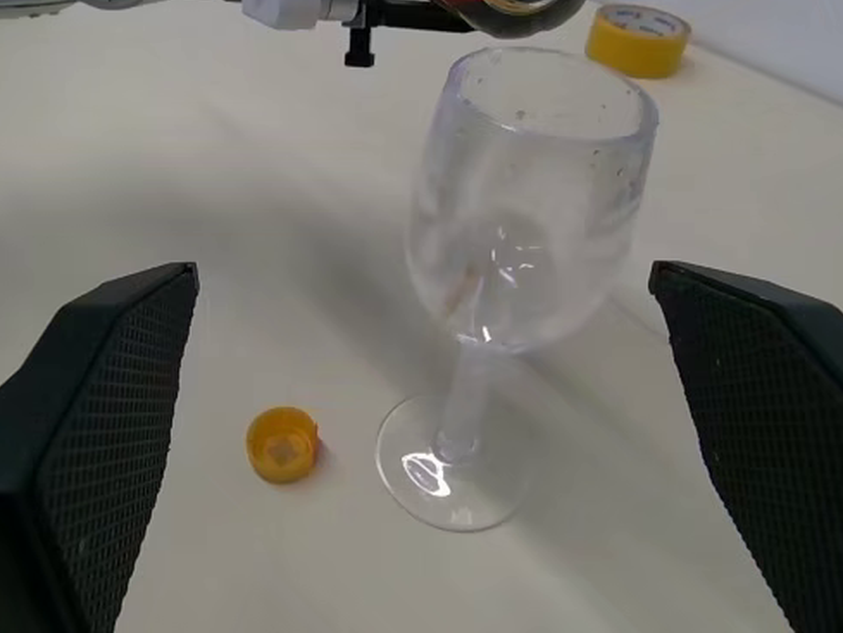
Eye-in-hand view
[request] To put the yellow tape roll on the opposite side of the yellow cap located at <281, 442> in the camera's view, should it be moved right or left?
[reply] left
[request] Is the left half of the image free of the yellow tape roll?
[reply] yes
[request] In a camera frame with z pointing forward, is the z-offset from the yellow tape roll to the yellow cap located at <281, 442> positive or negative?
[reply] negative
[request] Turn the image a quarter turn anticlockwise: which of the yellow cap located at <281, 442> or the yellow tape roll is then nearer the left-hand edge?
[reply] the yellow tape roll
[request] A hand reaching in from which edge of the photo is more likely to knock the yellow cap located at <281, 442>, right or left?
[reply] left
